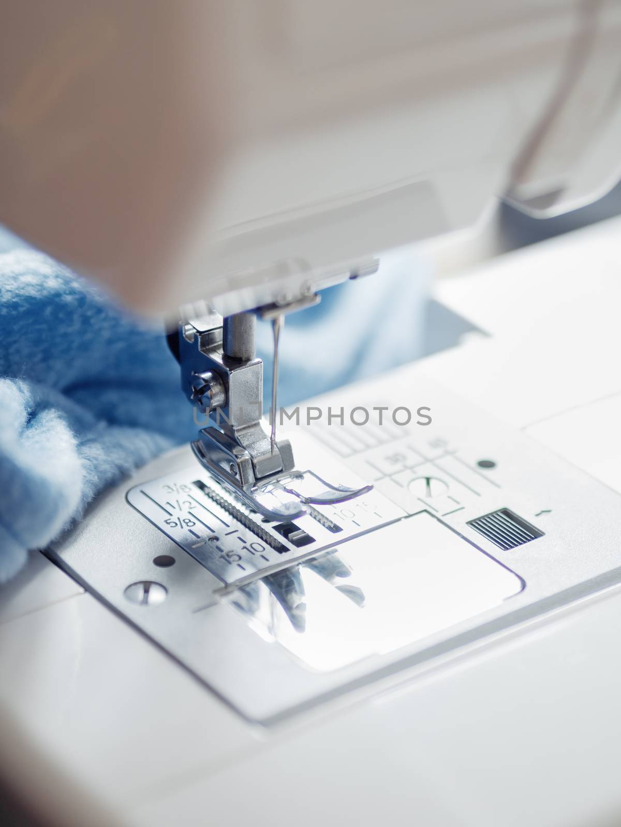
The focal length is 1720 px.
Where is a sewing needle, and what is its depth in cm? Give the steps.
Position in the image: (275, 378)
Edge pixels: (271, 454), (281, 314)
Span in the image = sqrt((281 - 271)^2 + (454 - 314)^2) = 140 px
True span: about 2.5 cm
Distance from the camera = focal length * true span / span in the image = 1720 * 2.5 / 140 = 30.7 cm
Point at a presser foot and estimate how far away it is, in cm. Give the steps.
Position in the image: (272, 486)
Edge pixels: (193, 450), (360, 495)
Span in the image = sqrt((360 - 193)^2 + (495 - 450)^2) = 173 px
True span: about 3.3 cm
Distance from the camera = focal length * true span / span in the image = 1720 * 3.3 / 173 = 32.8 cm
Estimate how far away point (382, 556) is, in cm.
32.3
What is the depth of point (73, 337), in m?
0.356
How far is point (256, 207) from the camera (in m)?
0.256
